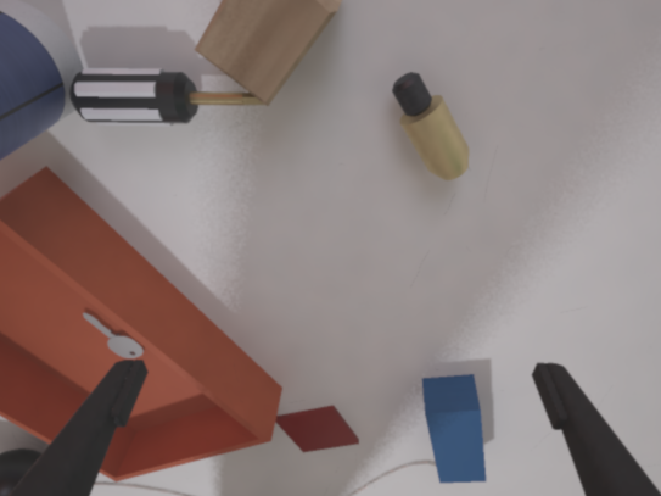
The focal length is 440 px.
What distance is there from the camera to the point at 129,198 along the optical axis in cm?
22.1

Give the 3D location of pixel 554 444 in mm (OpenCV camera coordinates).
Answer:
(166, 145, 322)

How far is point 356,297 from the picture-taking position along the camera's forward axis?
0.249 metres

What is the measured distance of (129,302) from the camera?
22.6 centimetres

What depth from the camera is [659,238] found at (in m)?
0.205

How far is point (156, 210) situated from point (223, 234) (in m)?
0.035

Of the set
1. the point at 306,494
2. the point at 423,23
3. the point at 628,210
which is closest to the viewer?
the point at 423,23

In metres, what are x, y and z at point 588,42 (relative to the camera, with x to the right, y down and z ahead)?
(0.095, -0.076, 0.157)

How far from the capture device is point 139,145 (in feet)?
0.664

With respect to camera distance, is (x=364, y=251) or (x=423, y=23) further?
(x=364, y=251)

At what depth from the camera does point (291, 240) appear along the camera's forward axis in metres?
0.228

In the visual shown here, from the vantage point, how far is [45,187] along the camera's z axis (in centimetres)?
21.0

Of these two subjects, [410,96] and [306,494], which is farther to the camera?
[306,494]

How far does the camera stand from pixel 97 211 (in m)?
0.228

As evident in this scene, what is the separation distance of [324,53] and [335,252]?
3.89 inches

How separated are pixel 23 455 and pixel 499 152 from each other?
1.427ft

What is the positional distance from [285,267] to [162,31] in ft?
0.405
